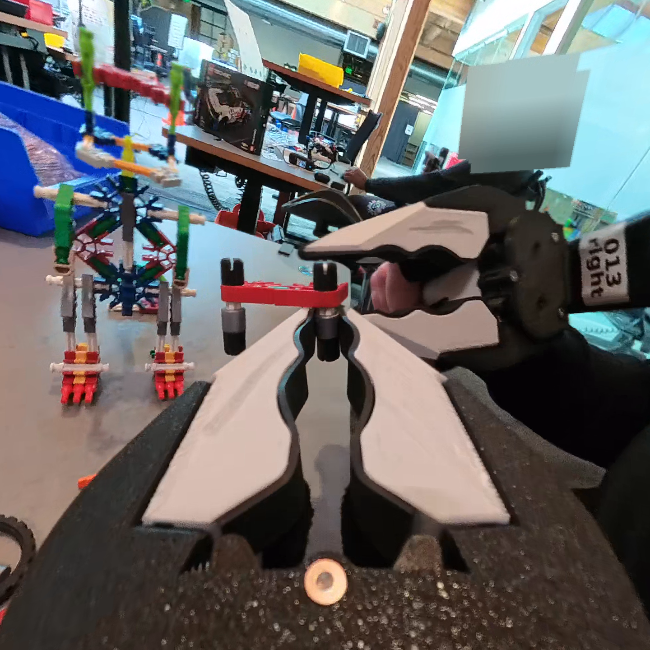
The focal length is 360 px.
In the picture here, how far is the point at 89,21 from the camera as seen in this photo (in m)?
2.559

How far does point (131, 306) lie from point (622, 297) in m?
0.282

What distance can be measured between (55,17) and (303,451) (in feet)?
10.856

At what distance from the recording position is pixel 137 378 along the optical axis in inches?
10.77

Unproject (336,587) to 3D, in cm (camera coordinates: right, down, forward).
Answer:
(0.2, 3.7, 4.9)

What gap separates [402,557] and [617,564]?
34mm

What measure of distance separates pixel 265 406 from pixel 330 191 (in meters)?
0.522

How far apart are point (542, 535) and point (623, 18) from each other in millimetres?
4435

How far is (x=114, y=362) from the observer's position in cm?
28.0

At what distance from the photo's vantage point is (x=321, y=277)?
13.1cm

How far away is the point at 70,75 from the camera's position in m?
2.624

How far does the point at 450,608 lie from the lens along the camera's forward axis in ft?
0.149

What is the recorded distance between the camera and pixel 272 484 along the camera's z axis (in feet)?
0.219

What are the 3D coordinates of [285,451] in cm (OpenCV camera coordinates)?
(-0.8, 2.7, 7.4)

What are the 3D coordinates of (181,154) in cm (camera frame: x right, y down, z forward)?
(-150.8, -176.8, 400.1)

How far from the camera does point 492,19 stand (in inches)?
201.21

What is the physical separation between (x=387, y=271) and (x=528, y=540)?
0.200 meters

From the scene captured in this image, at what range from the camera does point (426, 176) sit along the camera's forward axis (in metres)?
1.459

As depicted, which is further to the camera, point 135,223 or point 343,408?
point 343,408
